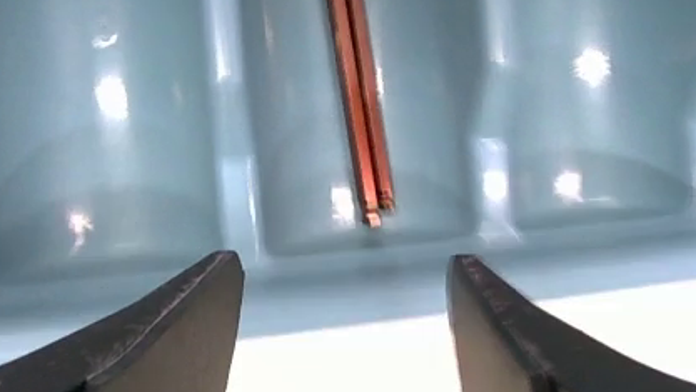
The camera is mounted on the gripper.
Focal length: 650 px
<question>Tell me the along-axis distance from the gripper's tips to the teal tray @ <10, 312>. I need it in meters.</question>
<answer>Approx. 0.044 m.</answer>
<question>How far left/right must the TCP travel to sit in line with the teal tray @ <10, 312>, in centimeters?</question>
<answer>Left by 13.7 cm.</answer>
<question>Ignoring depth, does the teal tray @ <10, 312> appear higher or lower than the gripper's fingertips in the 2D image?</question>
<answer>Lower.</answer>
